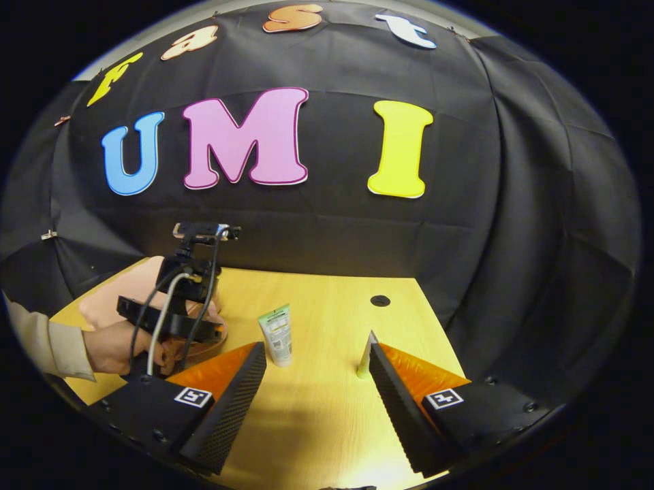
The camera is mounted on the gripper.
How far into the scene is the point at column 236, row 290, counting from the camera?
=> 0.587 meters
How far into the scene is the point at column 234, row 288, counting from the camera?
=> 0.599 meters
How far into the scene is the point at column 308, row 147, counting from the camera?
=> 0.486 meters
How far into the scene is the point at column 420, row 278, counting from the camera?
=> 0.664 meters
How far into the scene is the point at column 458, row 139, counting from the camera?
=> 0.473 meters
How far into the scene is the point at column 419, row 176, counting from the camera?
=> 0.524 meters
